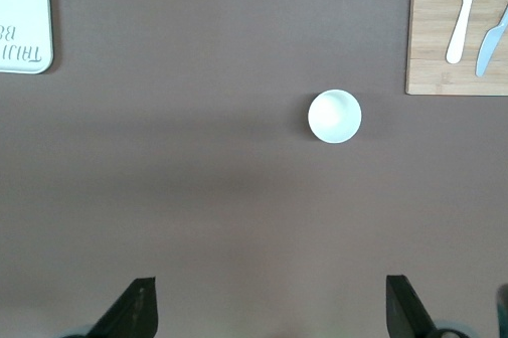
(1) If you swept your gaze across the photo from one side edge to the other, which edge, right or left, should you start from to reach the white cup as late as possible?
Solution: left
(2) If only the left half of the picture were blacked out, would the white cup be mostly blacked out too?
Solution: no
